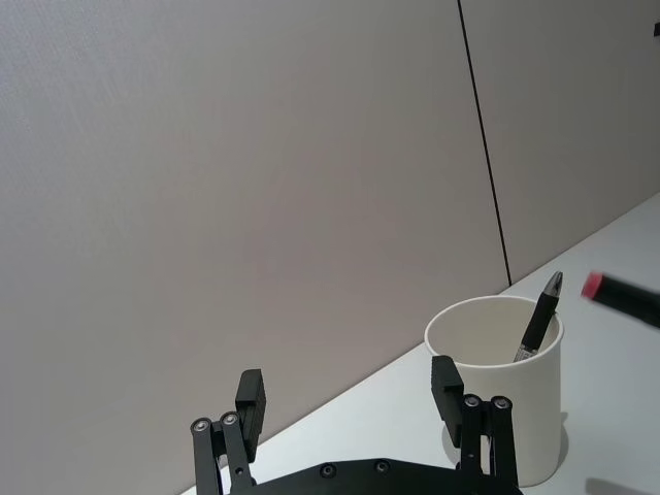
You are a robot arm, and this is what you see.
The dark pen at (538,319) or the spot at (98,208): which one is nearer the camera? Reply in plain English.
The dark pen at (538,319) and the spot at (98,208) differ in depth, and the closer of them is the dark pen at (538,319).
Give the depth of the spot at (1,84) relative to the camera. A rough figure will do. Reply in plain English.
The camera's distance to the spot at (1,84) comes out to 27 centimeters.
